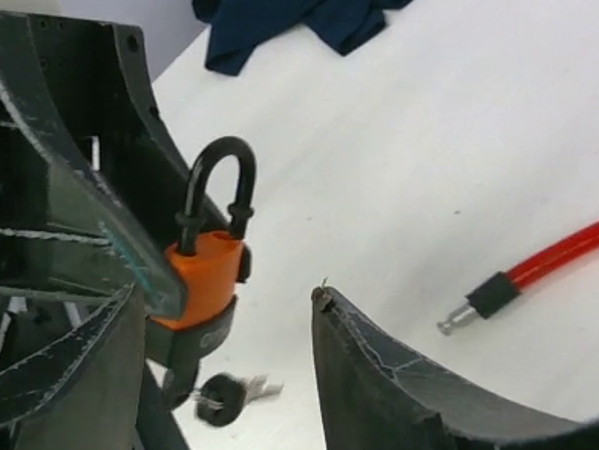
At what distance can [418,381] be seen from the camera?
89 mm

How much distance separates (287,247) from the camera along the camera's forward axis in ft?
1.521

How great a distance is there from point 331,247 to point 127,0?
0.447 meters

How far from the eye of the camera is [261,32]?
0.621 m

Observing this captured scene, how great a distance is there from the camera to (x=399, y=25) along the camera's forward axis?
532mm

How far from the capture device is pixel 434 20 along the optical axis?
0.513m

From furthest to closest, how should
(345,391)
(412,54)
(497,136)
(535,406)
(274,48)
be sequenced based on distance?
1. (274,48)
2. (412,54)
3. (497,136)
4. (535,406)
5. (345,391)

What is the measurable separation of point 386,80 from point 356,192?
109 millimetres

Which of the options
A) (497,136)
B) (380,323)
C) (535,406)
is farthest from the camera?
(497,136)

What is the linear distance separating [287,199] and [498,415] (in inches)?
16.53

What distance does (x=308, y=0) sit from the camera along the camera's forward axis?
578 millimetres

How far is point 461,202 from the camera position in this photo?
15.99 inches

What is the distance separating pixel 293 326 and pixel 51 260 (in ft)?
0.775

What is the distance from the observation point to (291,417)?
386 millimetres

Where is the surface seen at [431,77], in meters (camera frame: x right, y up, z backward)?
(0.101, 0.115, -0.479)

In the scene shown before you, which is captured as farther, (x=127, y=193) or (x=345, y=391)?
(x=127, y=193)

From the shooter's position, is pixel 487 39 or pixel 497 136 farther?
pixel 487 39

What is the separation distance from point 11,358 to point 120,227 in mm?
333

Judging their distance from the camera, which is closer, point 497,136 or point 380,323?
point 380,323

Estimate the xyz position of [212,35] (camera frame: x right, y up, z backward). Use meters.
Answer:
(-0.095, 0.204, -0.638)

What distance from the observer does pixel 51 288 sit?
0.209 meters

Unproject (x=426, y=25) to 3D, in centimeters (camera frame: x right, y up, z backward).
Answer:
(10.5, 16.7, -51.4)

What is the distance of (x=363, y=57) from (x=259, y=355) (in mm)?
277
